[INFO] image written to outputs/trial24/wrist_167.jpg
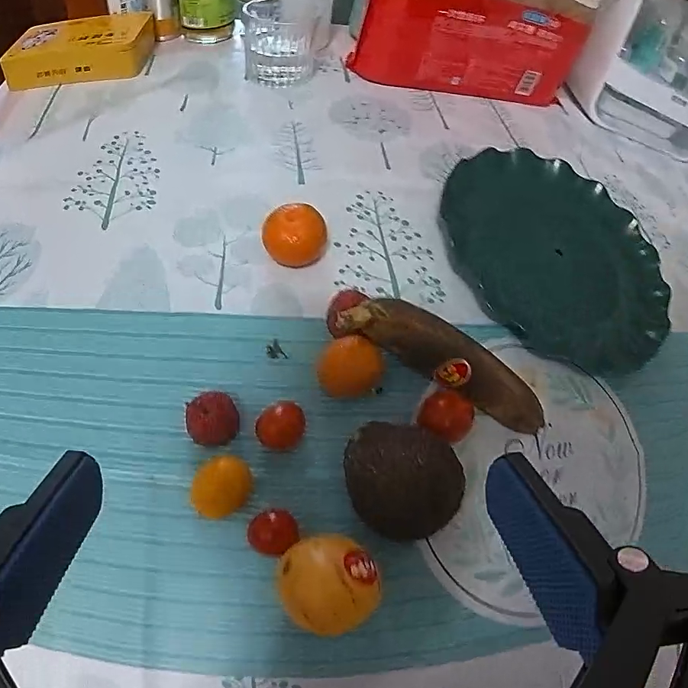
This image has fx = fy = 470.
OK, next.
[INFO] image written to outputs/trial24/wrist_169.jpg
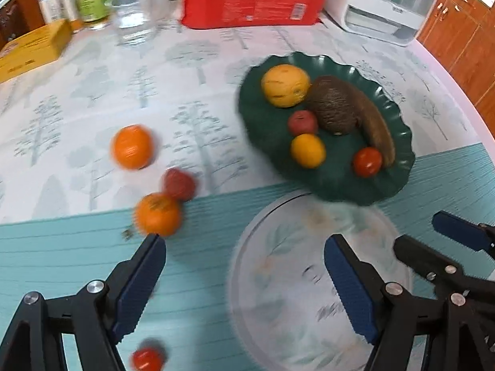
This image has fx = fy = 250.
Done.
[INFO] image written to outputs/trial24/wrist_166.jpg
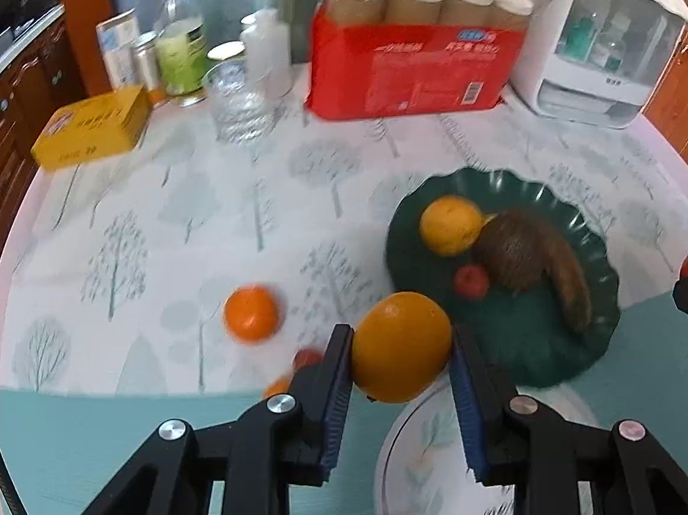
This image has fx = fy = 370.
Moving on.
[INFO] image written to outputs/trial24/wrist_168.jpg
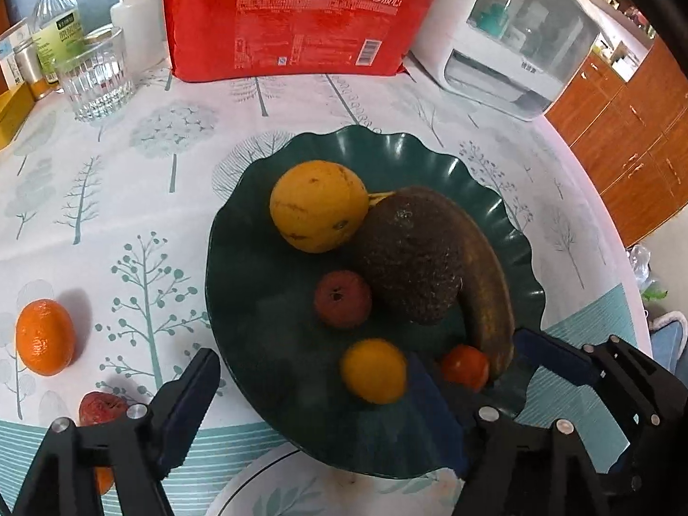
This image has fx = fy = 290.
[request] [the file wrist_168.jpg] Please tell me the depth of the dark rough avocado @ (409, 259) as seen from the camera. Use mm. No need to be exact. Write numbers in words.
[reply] one hundred thirty-six millimetres
